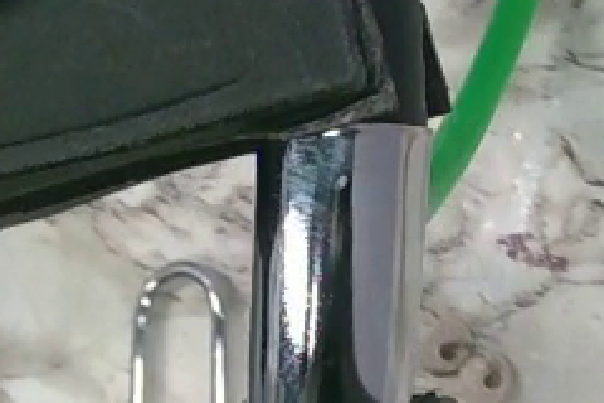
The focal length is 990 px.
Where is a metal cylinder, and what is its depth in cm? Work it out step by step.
Location: (338, 235)
Edge pixels: (254, 276), (417, 287)
Span in the image = √((417 - 254)² + (287 - 276)²) = 163 px
Real span ≈ 2.1 cm
Distance = focal length · real span / span in the image = 990 · 2.1 / 163 = 12.8 cm
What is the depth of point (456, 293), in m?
0.331
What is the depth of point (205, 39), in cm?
11.2
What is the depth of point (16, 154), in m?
0.114
